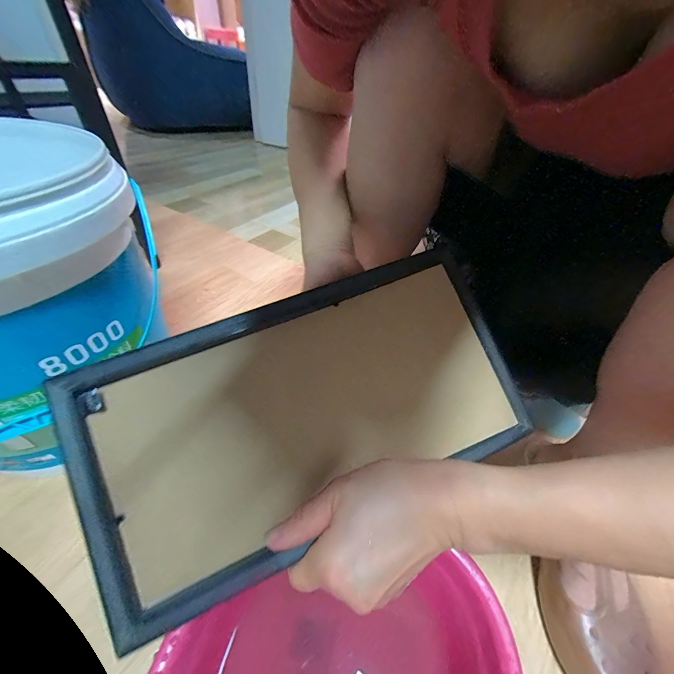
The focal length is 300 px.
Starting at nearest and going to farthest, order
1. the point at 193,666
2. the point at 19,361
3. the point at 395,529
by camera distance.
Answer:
the point at 395,529 < the point at 193,666 < the point at 19,361

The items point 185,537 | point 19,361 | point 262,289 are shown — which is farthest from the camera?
point 262,289

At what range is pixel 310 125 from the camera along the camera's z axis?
0.33 m

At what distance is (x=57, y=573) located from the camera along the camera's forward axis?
1.072 feet

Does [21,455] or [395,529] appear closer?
[395,529]

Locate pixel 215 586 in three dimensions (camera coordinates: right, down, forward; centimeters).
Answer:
(-7.9, 16.3, 19.6)

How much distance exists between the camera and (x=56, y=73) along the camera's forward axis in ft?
1.52

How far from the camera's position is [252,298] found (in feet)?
2.23

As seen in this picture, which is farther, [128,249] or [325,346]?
[128,249]

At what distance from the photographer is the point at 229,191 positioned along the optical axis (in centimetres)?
112.7

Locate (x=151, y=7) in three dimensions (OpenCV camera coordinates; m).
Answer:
(-0.850, -1.508, 1.368)

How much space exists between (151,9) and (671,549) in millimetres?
2241

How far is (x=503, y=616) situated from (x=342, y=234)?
0.39m

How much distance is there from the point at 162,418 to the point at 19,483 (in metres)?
0.36

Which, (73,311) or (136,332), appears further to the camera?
(136,332)

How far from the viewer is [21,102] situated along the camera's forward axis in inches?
24.64

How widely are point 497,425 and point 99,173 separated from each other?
423mm

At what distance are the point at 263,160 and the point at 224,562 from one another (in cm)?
147.5

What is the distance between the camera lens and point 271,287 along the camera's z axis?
71.9 centimetres

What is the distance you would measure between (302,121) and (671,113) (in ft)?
0.99

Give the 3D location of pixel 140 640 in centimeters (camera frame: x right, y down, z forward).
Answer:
(-11.9, 18.4, 18.2)

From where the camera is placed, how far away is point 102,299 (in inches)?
12.42

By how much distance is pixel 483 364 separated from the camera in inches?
9.91
